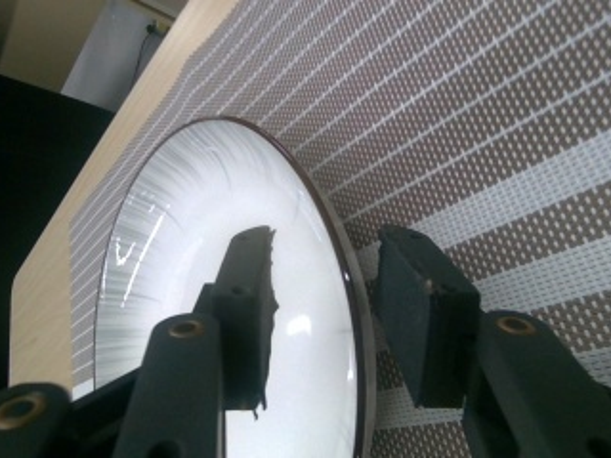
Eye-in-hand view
(1) I'm trying to figure out if pixel (443,20) or pixel (189,344) is closer to the camera. Which? Use a full sentence.
Solution: In the depth comparison of pixel (443,20) and pixel (189,344), the closer one is pixel (189,344).
(2) Please report the distance between the lens and pixel (52,142). Use a full sentence.
Solution: The distance from the camera to pixel (52,142) is 1215 mm.
(3) What depth does the camera see pixel (466,291) at? Use a full sentence.
Solution: Seen from the camera, pixel (466,291) lies at a depth of 73 mm.
